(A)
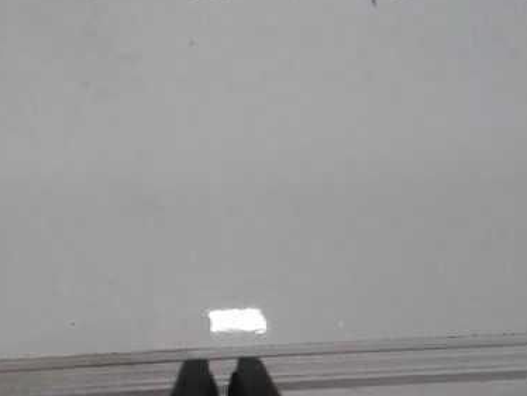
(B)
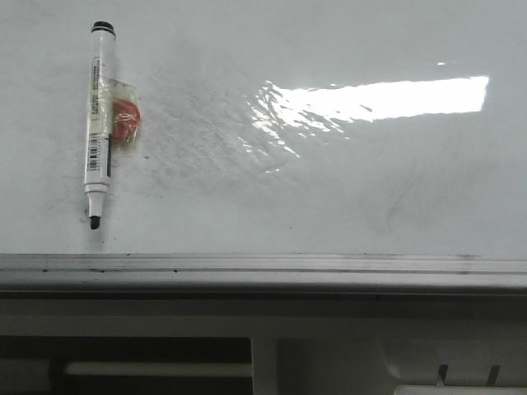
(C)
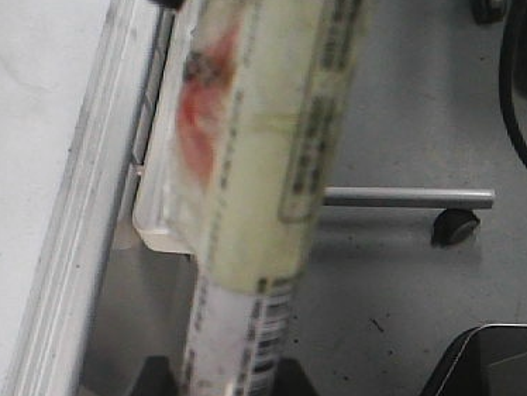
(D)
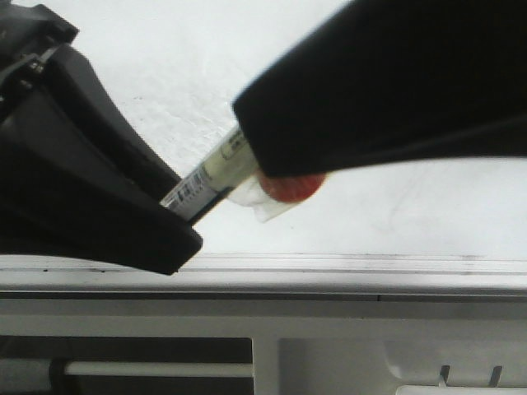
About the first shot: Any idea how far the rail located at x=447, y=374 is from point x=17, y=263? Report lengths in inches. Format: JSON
{"value_in": 4.5}

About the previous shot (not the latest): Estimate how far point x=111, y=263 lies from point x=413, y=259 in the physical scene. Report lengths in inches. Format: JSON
{"value_in": 37.6}

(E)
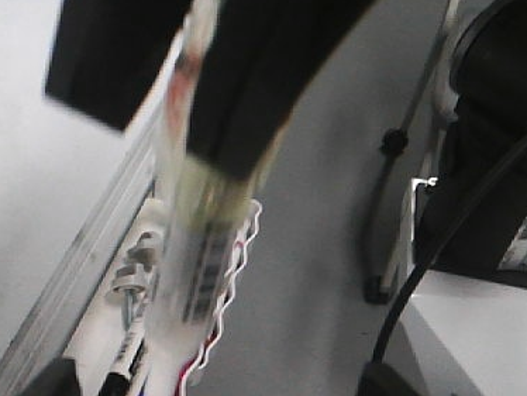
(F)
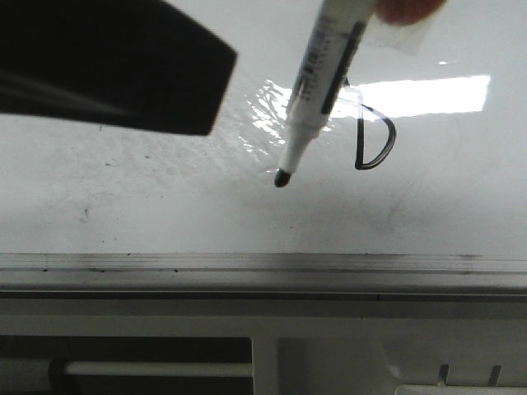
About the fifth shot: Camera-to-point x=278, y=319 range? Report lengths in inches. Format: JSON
{"value_in": 52.9}

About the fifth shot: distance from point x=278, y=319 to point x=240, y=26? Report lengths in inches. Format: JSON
{"value_in": 50.4}

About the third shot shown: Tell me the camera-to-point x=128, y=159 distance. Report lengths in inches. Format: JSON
{"value_in": 9.6}

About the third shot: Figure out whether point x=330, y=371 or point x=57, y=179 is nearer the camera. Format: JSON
{"value": "point x=57, y=179"}

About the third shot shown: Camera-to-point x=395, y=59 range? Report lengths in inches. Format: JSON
{"value_in": 52.0}

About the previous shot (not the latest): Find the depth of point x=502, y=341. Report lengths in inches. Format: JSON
{"value_in": 17.3}

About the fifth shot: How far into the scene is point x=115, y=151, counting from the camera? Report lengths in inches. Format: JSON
{"value_in": 13.6}

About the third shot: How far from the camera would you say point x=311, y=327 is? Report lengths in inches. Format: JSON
{"value_in": 43.6}

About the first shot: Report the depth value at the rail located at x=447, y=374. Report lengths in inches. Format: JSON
{"value_in": 7.3}

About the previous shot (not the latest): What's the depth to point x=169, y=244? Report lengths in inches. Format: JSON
{"value_in": 5.3}

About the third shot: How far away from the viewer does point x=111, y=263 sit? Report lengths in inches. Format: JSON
{"value_in": 9.0}

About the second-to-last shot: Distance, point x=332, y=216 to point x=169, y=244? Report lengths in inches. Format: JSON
{"value_in": 56.4}

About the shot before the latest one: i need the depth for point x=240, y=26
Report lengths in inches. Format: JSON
{"value_in": 3.6}

